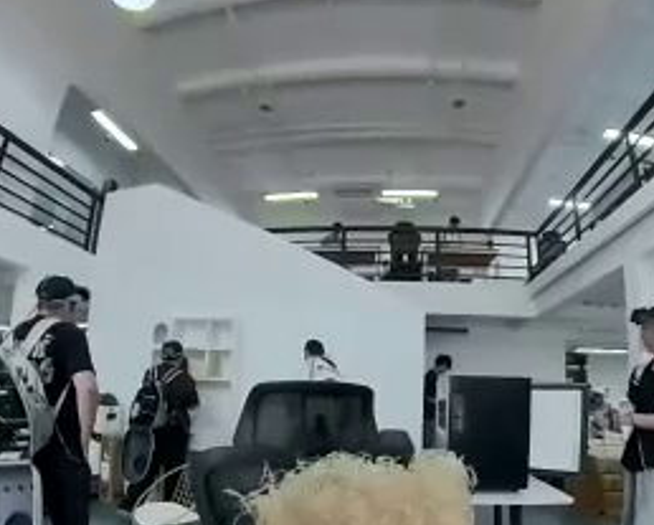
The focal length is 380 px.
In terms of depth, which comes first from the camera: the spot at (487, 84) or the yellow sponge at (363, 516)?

yellow sponge at (363, 516)

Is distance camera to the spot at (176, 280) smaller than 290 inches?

yes

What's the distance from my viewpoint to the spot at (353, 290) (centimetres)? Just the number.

381.4

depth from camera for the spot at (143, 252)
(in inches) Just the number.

167.8

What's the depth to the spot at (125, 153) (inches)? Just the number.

273.3

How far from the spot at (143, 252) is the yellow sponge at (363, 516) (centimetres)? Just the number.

467.6

